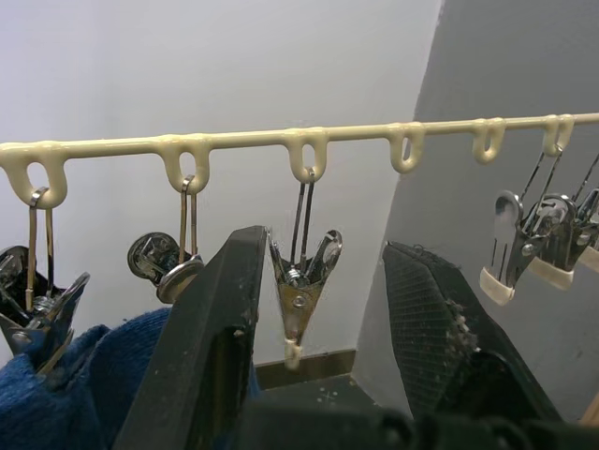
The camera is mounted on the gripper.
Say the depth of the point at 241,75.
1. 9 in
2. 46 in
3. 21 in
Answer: 3
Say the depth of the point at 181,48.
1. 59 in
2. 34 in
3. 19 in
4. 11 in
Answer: 3
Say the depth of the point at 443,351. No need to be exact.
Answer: 3 in
